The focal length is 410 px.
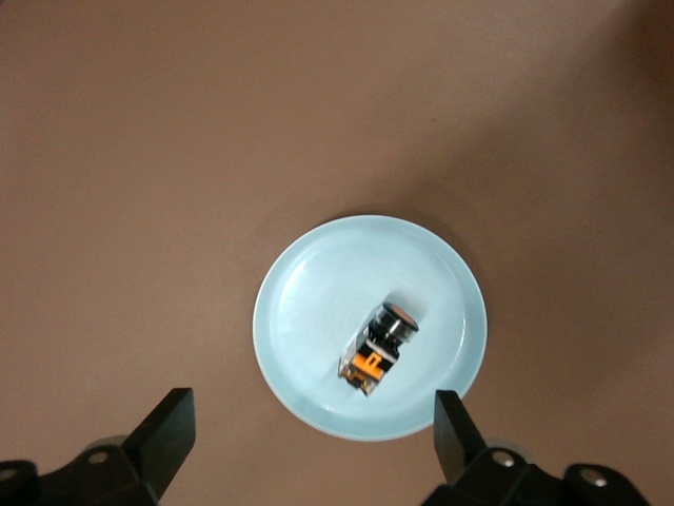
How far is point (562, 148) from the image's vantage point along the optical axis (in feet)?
1.03

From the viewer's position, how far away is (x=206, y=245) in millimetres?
335

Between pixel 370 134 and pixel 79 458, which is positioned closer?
pixel 79 458

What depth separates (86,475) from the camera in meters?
0.10

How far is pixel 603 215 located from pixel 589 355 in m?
0.12

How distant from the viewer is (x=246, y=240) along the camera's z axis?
333 mm

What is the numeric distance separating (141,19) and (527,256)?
1.159 ft

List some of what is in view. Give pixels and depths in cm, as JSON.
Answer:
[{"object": "plate", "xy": [317, 316], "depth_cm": 33.4}]

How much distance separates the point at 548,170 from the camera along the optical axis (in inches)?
12.43

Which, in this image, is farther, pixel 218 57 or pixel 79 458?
pixel 218 57

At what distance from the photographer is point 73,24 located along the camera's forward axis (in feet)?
1.03

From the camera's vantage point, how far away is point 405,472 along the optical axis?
359 millimetres

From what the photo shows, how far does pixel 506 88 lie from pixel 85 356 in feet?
1.35

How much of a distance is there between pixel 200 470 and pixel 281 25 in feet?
1.25

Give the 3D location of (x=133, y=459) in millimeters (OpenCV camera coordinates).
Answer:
(-57, 55, 111)

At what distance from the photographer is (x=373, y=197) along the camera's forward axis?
12.76 inches

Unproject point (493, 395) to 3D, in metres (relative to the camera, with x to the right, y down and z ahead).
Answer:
(0.130, 0.117, 0.345)

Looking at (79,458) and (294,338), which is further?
(294,338)
